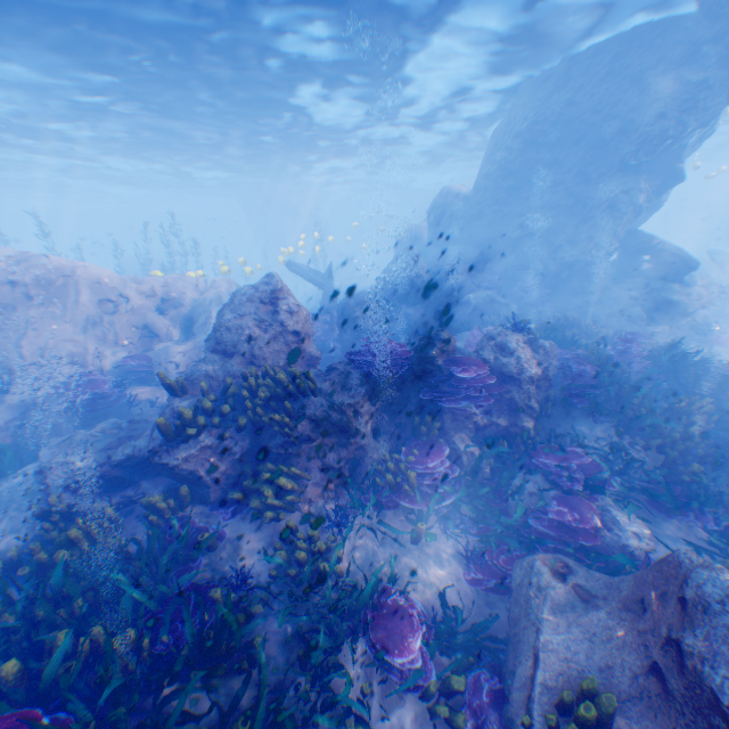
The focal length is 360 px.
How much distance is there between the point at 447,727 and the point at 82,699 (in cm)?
411

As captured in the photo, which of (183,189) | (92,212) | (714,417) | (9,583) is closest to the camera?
(9,583)

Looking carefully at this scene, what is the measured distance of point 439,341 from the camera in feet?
25.3

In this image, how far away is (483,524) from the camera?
697 centimetres

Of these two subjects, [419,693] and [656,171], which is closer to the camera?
[419,693]

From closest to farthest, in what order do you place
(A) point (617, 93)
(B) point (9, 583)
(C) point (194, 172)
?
(B) point (9, 583)
(A) point (617, 93)
(C) point (194, 172)

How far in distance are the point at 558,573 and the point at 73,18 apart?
20057mm

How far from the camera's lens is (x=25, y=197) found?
49.2 metres

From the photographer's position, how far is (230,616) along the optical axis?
4.64m

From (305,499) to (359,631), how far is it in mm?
2372

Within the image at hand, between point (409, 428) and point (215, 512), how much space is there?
4321 millimetres

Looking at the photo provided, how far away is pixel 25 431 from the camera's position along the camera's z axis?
10.4 meters

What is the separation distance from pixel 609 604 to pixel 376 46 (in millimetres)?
18616

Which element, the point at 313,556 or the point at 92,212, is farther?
the point at 92,212

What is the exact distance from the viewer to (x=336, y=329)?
702 inches

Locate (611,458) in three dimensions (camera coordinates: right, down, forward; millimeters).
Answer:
(5233, 1994, 7734)

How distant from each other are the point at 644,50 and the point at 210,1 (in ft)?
52.0

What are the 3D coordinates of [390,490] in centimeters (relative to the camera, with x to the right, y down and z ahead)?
(48, 236, 682)

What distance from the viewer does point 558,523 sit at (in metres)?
6.56

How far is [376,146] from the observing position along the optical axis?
2981cm

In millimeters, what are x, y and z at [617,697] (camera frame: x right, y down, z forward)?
(2692, 3538, 3871)

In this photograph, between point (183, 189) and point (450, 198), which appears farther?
point (183, 189)

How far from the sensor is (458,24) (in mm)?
13164
